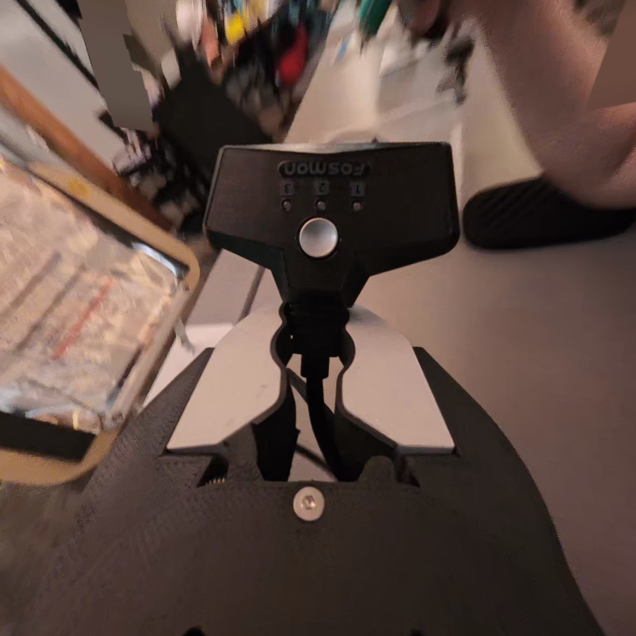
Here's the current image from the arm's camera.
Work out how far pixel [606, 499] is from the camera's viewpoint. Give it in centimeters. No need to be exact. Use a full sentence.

Pixel [606, 499] is at a depth of 22 centimeters.

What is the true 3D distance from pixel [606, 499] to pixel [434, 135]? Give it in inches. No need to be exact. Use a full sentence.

The distance of pixel [606, 499] from pixel [434, 135] is about 26 inches.

